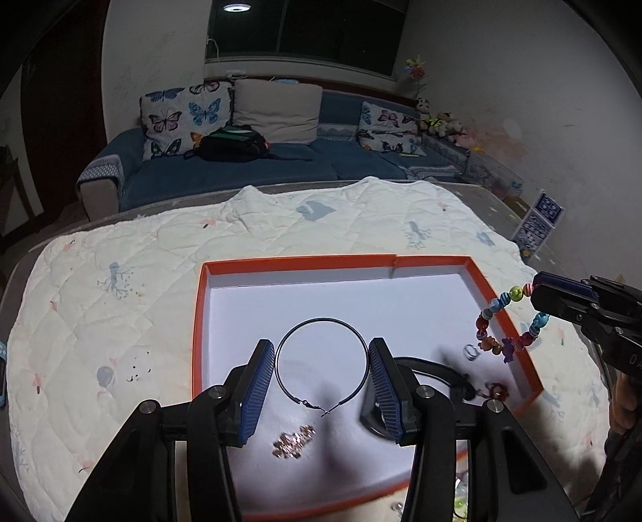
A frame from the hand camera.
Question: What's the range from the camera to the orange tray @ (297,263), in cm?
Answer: 21.6 centimetres

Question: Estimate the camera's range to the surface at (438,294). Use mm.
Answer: 255 millimetres

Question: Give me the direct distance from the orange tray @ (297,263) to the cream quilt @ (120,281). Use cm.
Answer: 19.0 centimetres

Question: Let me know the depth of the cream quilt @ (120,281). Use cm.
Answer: 19.4 centimetres

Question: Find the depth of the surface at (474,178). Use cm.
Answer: 151.4 centimetres

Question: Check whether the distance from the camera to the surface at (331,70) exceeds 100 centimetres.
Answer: Yes

